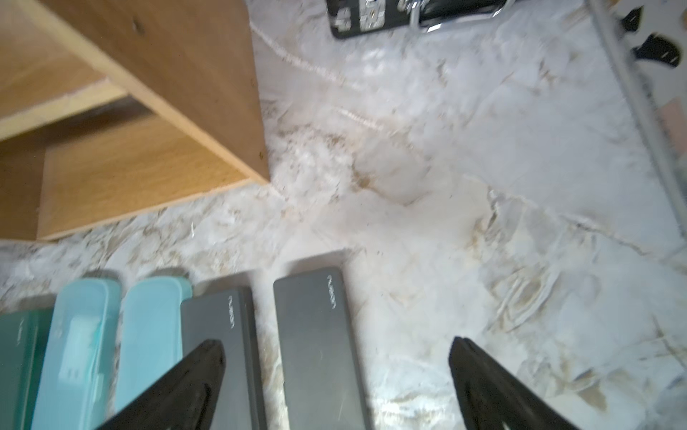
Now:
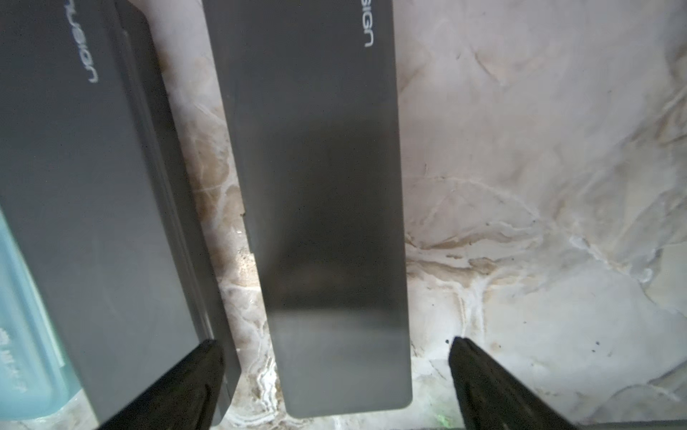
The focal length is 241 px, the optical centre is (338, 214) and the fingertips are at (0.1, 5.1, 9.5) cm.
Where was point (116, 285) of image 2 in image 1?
out of view
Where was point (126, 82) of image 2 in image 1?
[243, 325]
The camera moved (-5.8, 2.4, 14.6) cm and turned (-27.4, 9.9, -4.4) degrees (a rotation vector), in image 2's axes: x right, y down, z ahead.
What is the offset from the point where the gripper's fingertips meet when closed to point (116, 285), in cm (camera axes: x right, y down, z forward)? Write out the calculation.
Match in image 1: out of view, so can't triangulate
Depth by eye ≈ 11.0 cm
Right of the camera ≈ -10.2 cm
Down from the camera ≈ 3.0 cm
From the fingertips = (right, down, depth) - fingertips = (-10.2, 3.0, 11.0) - (0.1, 5.1, 9.5) = (-10.3, -2.1, 1.5) cm
Between the fingers? no
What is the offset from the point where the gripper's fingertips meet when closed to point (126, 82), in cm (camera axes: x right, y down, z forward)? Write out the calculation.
Match in image 1: (243, 325)
Lens distortion: small, but non-square pixels can throw off triangulation
Depth by eye ≈ 9.3 cm
Right of the camera ≈ -8.2 cm
Down from the camera ≈ -4.7 cm
From the fingertips = (right, down, depth) - fingertips = (-8.2, -4.7, 9.3) - (0.1, 5.1, 9.5) = (-8.3, -9.8, -0.2) cm
Between the fingers? no
